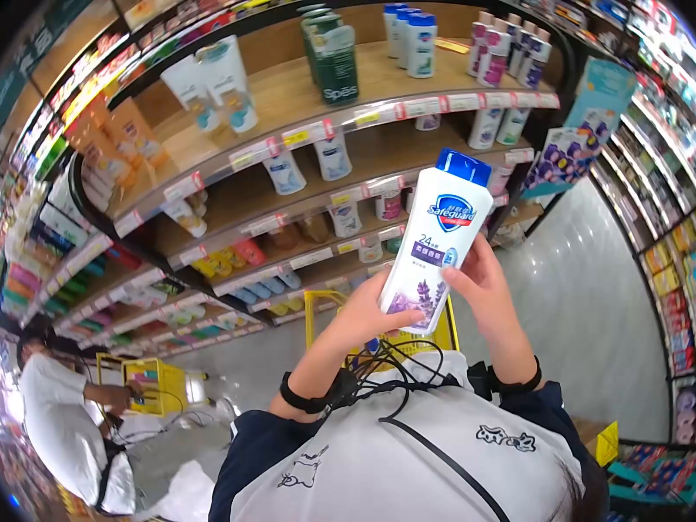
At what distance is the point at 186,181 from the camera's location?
448 mm

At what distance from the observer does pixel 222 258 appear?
2.582ft

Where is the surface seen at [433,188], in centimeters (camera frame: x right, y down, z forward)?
(8.0, -6.9, 23.9)

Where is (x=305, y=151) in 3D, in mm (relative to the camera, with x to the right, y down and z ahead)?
(-112, -286, 652)

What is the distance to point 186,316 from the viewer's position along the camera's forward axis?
1104mm

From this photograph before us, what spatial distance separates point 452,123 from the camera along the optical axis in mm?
675

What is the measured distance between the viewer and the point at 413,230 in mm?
258

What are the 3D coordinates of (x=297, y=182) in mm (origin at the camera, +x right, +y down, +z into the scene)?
(-124, -190, 625)

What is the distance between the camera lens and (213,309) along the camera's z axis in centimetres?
113.5

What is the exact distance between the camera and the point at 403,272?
27.6 cm

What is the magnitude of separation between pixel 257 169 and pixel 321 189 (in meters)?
0.177

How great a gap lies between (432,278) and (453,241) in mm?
44

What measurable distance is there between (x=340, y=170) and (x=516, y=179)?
0.635 metres

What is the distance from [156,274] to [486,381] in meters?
0.876

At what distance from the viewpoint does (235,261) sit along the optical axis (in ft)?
2.781

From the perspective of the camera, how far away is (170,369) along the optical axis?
1.070 metres

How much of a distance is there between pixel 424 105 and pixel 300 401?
1.826ft
